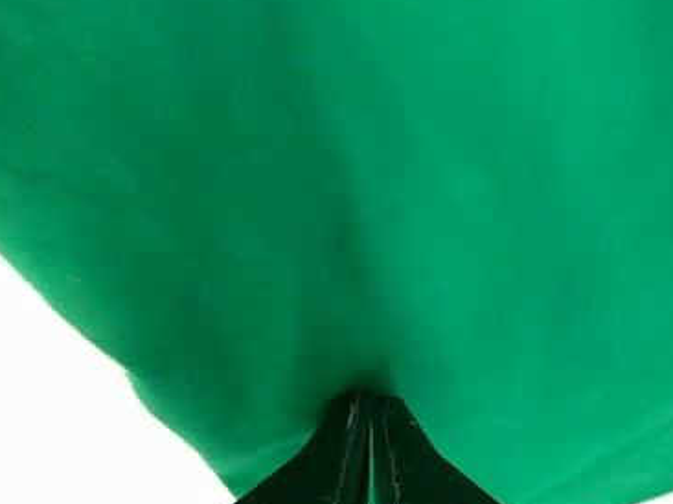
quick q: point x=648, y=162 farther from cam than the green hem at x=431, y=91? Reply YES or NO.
YES

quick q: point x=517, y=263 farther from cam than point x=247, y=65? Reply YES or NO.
YES

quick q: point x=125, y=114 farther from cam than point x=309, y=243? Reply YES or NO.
NO

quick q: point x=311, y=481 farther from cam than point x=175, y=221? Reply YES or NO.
NO

